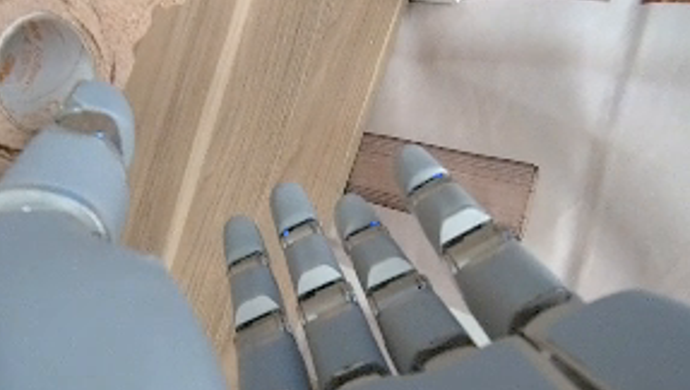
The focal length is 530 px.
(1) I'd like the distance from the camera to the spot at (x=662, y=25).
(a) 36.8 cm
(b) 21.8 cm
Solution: (a)
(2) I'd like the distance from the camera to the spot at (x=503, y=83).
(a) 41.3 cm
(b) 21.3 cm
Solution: (a)
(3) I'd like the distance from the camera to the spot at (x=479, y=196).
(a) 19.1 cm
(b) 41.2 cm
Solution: (b)
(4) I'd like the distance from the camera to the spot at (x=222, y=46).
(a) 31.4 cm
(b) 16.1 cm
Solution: (a)
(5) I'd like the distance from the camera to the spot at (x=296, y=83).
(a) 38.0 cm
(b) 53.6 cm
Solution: (a)
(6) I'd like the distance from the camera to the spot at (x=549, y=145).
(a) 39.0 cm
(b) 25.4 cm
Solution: (a)
